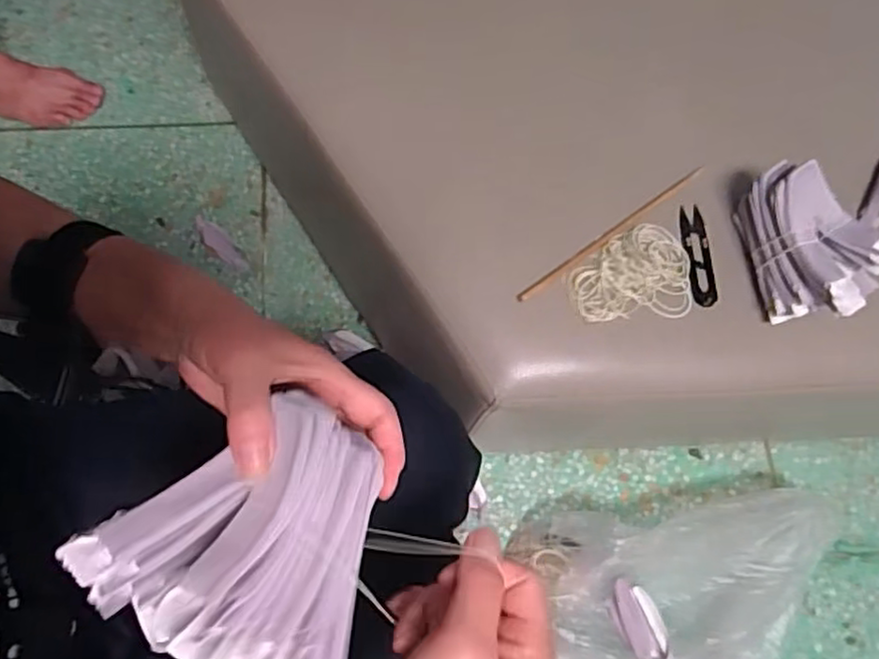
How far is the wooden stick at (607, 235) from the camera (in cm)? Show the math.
Opposite edges: (517, 301), (699, 172)
Real span ≈ 21.0 cm
Span in the image = √((699 - 517)² + (301 - 172)²) = 223 px
Focal length ≈ 660 px
Depth = focal length × real span / span in the image = 660 × 21.0 / 223 = 62.2 cm
